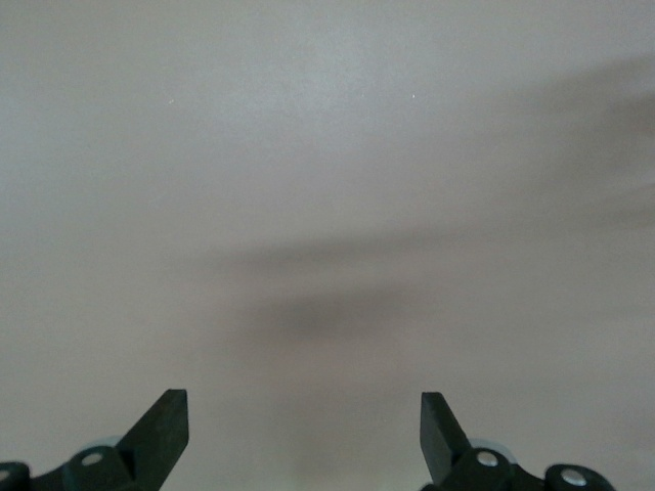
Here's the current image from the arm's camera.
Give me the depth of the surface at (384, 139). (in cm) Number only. 45.5
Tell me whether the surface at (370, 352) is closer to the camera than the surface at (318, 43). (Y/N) N
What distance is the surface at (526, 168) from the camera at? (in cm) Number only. 46.4
